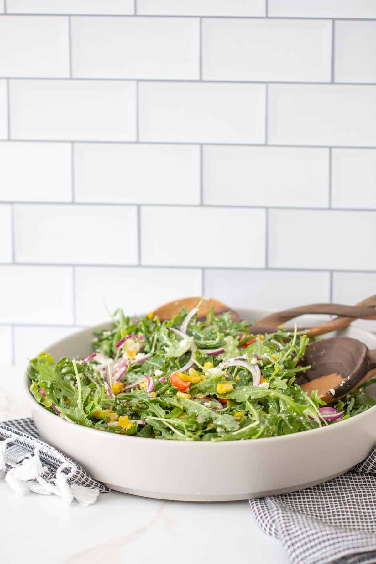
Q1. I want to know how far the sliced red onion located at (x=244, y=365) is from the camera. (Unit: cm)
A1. 80.8 cm

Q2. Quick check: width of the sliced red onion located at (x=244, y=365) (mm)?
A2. 6 mm

